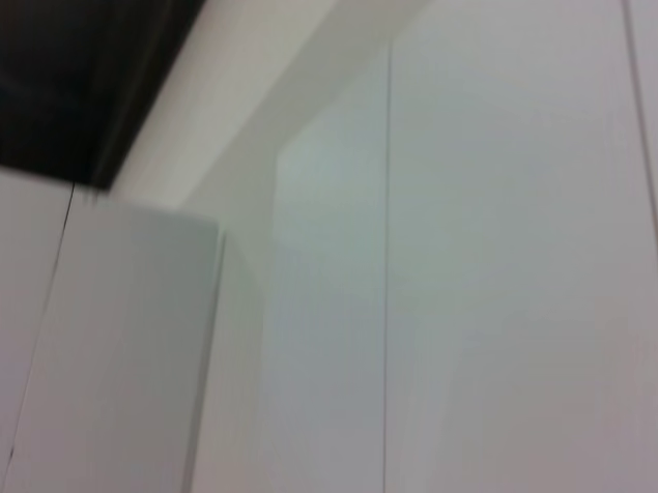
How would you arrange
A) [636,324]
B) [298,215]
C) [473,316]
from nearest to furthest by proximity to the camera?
[636,324], [473,316], [298,215]

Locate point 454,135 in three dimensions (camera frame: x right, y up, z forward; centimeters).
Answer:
(14.7, 13.0, 73.4)

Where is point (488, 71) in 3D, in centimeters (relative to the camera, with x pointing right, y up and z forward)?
(17.7, 19.4, 70.0)

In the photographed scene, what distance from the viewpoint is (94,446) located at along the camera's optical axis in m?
1.22

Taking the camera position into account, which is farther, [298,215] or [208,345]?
[208,345]

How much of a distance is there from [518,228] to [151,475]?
94.9cm

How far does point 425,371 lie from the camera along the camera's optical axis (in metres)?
0.72

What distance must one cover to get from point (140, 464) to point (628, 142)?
108.0 centimetres

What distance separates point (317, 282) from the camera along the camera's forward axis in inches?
38.35

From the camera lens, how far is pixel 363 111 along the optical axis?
92.7 cm

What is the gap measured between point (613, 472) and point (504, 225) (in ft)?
0.83

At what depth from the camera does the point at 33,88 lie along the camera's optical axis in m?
2.64

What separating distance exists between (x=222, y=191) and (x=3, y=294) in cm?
49.0

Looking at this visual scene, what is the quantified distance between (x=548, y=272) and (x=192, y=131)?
1335 mm

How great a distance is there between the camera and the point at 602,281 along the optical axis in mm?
535

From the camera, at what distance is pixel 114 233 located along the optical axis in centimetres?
132.5

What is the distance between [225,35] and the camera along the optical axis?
1.62 m

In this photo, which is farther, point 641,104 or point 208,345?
point 208,345

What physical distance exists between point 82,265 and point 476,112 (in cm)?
90.2

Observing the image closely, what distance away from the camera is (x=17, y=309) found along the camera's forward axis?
4.004 feet

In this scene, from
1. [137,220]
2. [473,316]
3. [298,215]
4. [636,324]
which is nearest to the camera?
[636,324]

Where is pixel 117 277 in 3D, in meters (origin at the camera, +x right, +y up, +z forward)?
(-0.436, -0.063, 1.308)

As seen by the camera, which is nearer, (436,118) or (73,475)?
(436,118)
